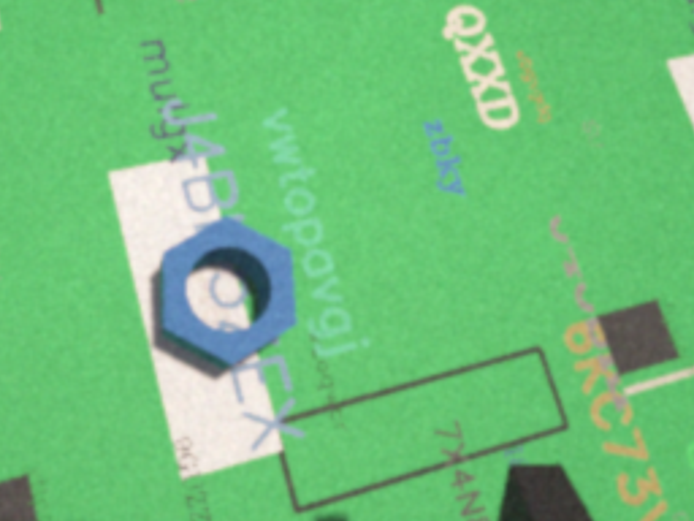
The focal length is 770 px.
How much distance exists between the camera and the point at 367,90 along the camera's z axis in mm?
227

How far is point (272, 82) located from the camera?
0.219 meters

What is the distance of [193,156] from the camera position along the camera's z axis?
0.207 meters

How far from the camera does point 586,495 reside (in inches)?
8.61

